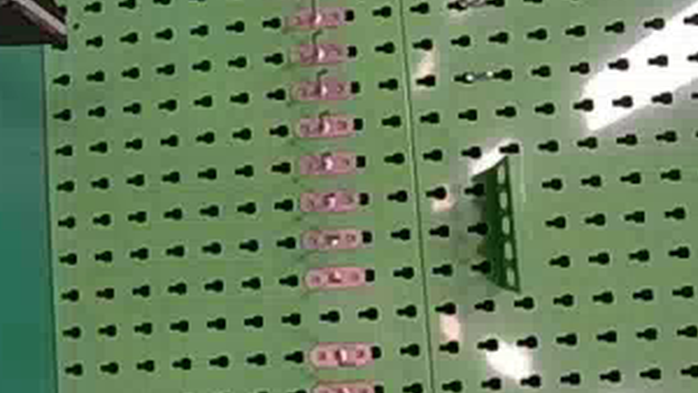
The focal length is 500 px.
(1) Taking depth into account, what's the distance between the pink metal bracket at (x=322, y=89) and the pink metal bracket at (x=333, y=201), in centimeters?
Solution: around 15.0cm
